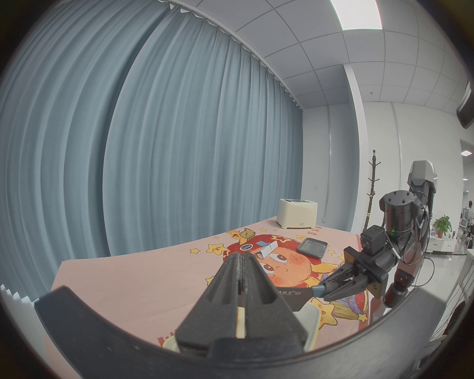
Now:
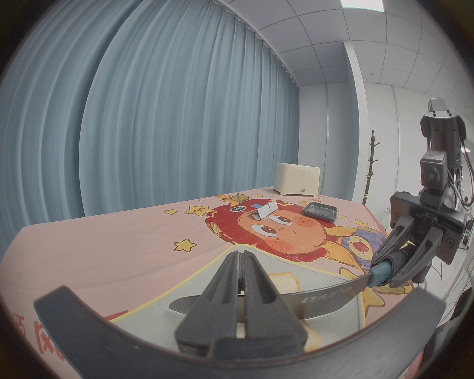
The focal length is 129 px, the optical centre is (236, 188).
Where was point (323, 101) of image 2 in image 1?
[325, 123]
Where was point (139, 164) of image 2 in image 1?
[157, 195]
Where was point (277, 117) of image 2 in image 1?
[281, 143]
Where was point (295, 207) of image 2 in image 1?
[292, 244]
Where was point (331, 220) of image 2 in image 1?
[319, 257]
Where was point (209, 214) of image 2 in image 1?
[225, 253]
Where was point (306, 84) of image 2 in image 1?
[309, 107]
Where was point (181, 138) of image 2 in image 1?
[194, 172]
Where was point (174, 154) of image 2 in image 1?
[188, 186]
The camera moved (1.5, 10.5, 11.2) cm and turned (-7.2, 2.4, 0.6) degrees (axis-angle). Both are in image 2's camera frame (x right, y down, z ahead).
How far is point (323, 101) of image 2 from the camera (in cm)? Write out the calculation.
In image 1: (325, 123)
Lens distortion: too large to triangulate
Estimated depth ≈ 209.4 cm
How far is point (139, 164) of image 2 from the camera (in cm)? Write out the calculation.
In image 1: (157, 195)
Lens distortion: too large to triangulate
Estimated depth ≈ 69.0 cm
